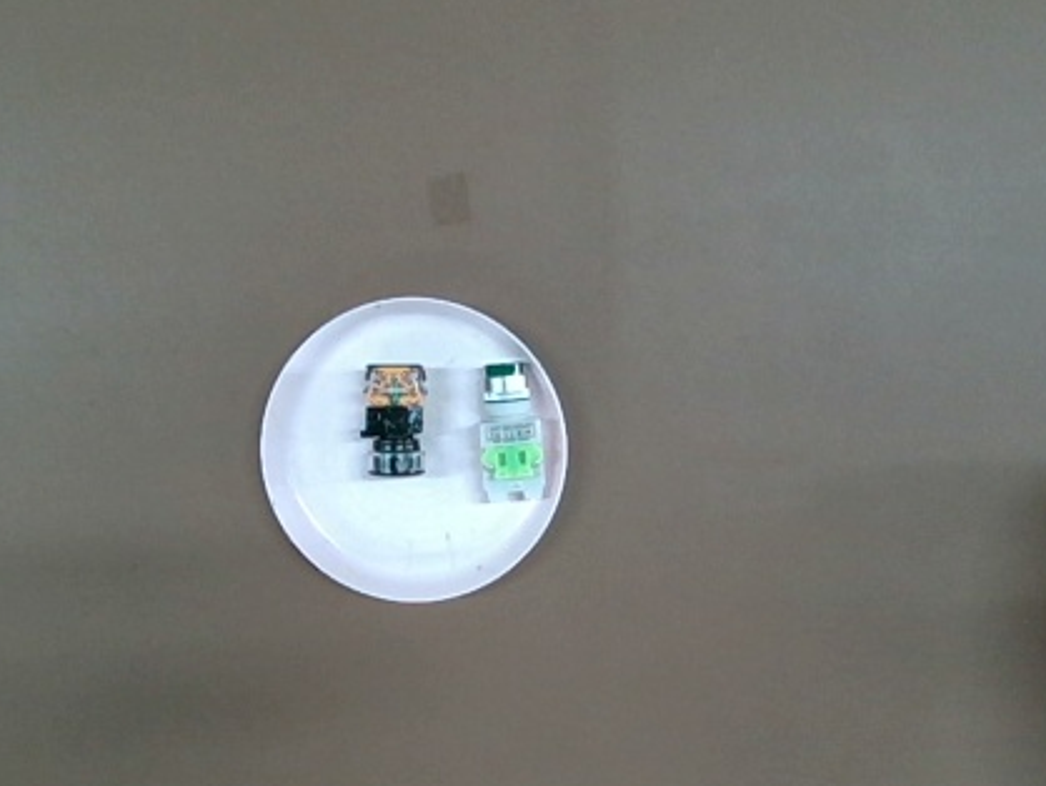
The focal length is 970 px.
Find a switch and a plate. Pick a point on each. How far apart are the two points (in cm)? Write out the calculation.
Switch: pixel (399, 424), depth ≈ 57.2 cm
Plate: pixel (309, 496), depth ≈ 60.3 cm
Difference across the image ≈ 7.3 cm
Depth difference = 60.3 - 57.2 = 3.1 cm
Total distance = √(difference across the image² + depth difference²) = √(7.3² + 3.1²) = 7.9 cm
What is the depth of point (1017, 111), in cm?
57.7
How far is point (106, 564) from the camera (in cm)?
61.0
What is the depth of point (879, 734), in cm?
62.5
